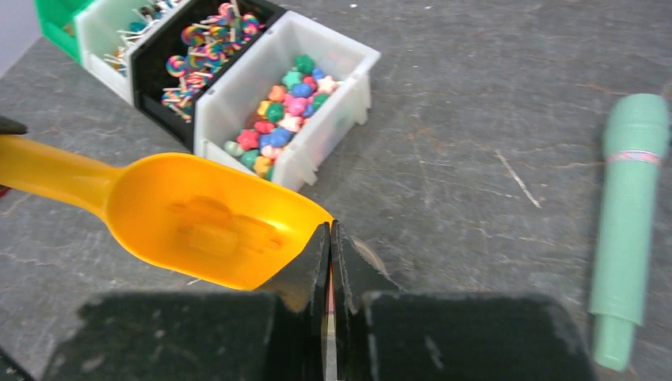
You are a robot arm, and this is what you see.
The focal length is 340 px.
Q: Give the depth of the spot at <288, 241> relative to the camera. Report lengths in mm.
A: approx. 188mm
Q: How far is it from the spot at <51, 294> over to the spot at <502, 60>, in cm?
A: approx. 56.2cm
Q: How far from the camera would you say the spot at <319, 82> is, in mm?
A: approx. 383mm
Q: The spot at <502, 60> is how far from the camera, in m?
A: approx. 0.388m
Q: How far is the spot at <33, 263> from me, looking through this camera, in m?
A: approx. 0.386m
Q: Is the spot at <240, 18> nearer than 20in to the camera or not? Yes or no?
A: yes
